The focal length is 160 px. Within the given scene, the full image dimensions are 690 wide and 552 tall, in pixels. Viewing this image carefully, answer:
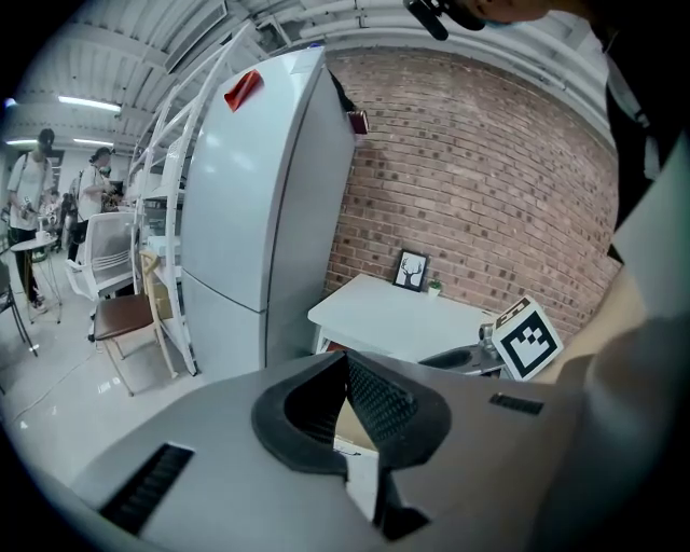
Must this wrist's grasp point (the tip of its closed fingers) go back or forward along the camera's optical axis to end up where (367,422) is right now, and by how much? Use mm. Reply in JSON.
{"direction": "back", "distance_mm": 35}

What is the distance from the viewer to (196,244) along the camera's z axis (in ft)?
1.550

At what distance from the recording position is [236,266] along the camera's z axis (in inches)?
16.62

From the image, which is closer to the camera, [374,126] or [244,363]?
[244,363]

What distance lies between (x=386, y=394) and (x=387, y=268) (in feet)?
2.851

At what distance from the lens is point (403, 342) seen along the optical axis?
36.4 centimetres

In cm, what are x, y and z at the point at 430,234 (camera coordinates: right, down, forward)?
(46.5, -21.4, 79.6)

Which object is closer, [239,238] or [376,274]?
[239,238]

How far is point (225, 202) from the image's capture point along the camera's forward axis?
397 millimetres

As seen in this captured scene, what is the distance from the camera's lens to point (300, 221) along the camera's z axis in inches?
20.66

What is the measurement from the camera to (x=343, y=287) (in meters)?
0.649

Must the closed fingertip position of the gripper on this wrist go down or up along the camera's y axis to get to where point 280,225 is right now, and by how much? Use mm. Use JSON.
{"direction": "up", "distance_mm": 192}

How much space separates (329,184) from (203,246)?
540 mm

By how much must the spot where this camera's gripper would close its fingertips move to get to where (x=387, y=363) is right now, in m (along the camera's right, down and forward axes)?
(0.018, -0.001, -0.023)

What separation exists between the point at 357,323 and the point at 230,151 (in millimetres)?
627

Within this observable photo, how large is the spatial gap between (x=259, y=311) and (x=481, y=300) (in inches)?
42.38

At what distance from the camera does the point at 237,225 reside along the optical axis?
1.300 feet

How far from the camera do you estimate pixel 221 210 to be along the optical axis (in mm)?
407

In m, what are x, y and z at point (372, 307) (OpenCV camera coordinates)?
(0.097, 0.110, 0.529)

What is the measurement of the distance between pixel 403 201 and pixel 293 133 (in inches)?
25.91

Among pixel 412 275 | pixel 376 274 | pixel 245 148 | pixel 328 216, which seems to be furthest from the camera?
pixel 376 274

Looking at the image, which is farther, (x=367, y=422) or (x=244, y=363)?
(x=244, y=363)

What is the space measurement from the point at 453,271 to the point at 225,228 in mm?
1022

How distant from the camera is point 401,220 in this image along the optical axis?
0.830m

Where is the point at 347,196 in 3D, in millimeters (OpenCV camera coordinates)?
(26, -451, 893)

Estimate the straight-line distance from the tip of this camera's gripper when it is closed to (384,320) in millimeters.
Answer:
371

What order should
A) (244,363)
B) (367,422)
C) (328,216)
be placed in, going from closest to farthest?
(367,422)
(244,363)
(328,216)
